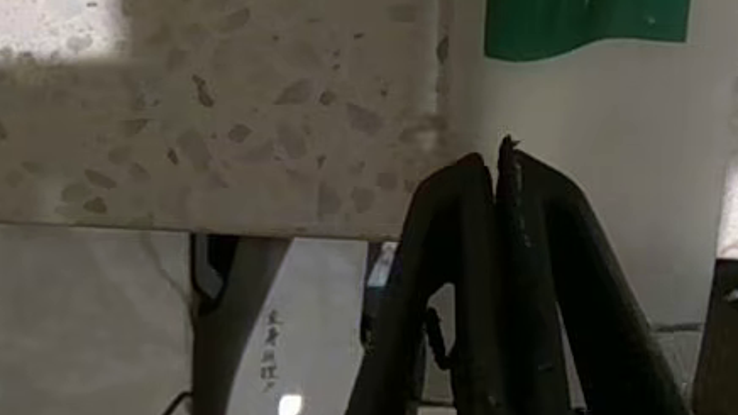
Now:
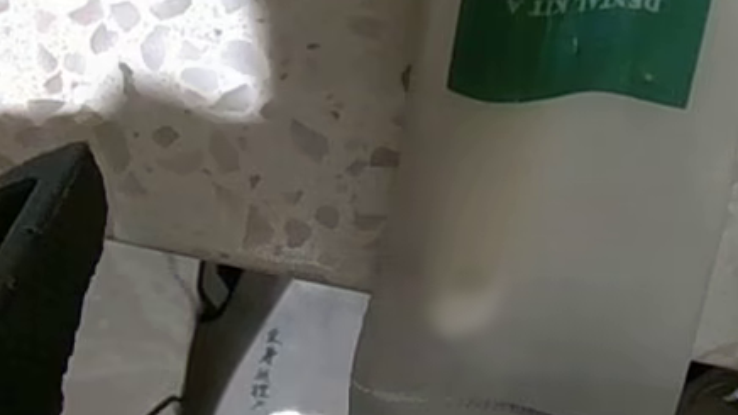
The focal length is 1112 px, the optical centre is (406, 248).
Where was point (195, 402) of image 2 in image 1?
[206, 394]
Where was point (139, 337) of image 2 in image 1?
[138, 341]
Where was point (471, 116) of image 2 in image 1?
[506, 76]
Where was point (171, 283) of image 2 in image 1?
[161, 283]
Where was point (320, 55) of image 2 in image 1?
[365, 43]
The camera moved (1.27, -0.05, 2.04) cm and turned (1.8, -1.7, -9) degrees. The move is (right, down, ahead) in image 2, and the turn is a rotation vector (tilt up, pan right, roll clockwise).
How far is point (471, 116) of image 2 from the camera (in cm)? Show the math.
In image 1: (506, 76)
Lens distortion: small
Without the rotation = (506, 76) rotated by (-1.8, 1.7, 9) degrees = (562, 131)
Disparity in x = 562 - 471 = 91 px
Pixels from centre = 562 - 406 = 156 px
Depth = (focal length * move right - pixels from centre * move ahead) / disparity = (1112 * 1.27 - 156 * 2.04) / 91 = (1412.24 - 318.24) / 91 = 1094 / 91 = 12.0 cm
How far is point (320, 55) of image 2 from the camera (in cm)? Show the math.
In image 1: (365, 43)
Lens distortion: small
Without the rotation = (365, 43) rotated by (-1.8, 1.7, 9) degrees = (428, 78)
Disparity in x = 428 - 320 = 108 px
Pixels from centre = 428 - 406 = 22 px
Depth = (focal length * move right - pixels from centre * move ahead) / disparity = (1112 * 1.27 - 22 * 2.04) / 108 = (1412.24 - 44.88) / 108 = 1367.36 / 108 = 12.7 cm
